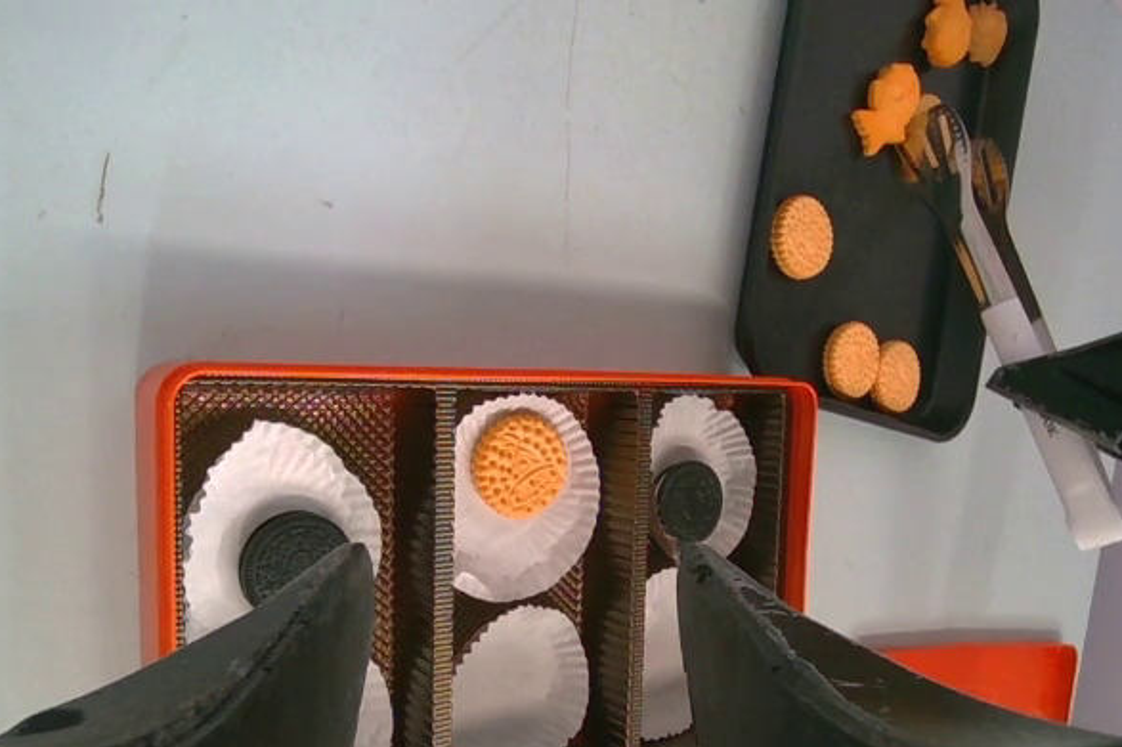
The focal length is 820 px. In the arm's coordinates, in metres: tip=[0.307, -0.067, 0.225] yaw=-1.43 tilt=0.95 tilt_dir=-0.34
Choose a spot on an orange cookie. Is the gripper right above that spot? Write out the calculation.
Orange cookie: at (518, 457)
Spot straight below the gripper: (244, 474)
Error right in the image ≈ 0.124 m
Error up in the image ≈ 0.001 m
Image right, in the arm's axes = (cos(yaw), sin(yaw)) = (cos(-1.43), sin(-1.43)) = (0.140, -0.990)
Image up, in the arm's axes = (-sin(yaw), cos(yaw)) = (0.990, 0.140)
Move = error right · image right + error up · image up = 0.124 · (0.140, -0.990) + 0.001 · (0.990, 0.140) = (0.018, -0.123) m
Target = tip + move = (0.307, -0.067) + (0.018, -0.123) = (0.325, -0.190) m
Distance to move = √(0.018² + (-0.123)²) = 0.124 m
Lined up (within 0.02 m)? 0.124 ≥ 0.02, so no
